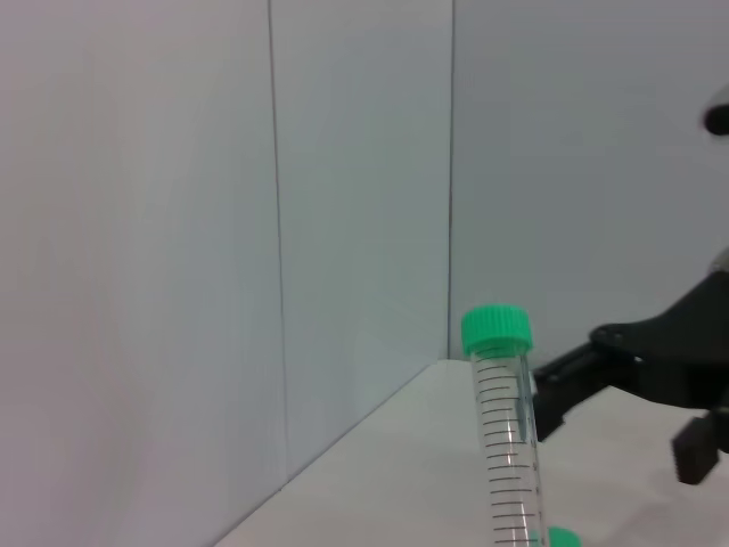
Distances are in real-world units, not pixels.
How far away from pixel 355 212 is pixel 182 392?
257 mm

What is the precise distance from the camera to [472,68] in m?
0.823

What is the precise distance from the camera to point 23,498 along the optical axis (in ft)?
1.206

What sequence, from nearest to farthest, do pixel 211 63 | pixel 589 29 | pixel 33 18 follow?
pixel 33 18 → pixel 211 63 → pixel 589 29

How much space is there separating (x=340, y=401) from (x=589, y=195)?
0.378 m

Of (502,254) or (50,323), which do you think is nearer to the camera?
(50,323)

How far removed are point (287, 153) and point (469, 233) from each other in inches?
15.53

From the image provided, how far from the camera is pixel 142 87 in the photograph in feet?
1.312

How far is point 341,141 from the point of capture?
1.996 ft

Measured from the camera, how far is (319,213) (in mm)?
592

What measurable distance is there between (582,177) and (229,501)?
52.9 centimetres

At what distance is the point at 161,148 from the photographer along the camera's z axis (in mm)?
419

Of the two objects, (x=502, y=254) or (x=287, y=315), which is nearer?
(x=287, y=315)

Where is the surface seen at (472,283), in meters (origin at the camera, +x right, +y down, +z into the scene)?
(0.149, 0.009, 0.894)

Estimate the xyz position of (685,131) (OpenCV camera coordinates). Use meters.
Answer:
(0.348, -0.154, 0.743)

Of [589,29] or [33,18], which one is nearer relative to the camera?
[33,18]

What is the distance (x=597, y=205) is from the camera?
801 mm

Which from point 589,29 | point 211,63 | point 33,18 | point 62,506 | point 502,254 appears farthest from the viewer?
point 502,254

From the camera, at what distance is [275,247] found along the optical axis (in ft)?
1.771

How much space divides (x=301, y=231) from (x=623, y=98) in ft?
1.364

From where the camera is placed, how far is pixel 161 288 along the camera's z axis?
43.6 centimetres

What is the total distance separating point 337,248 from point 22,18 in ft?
1.131

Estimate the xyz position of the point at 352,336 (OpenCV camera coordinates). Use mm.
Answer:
(-4, 59, 679)
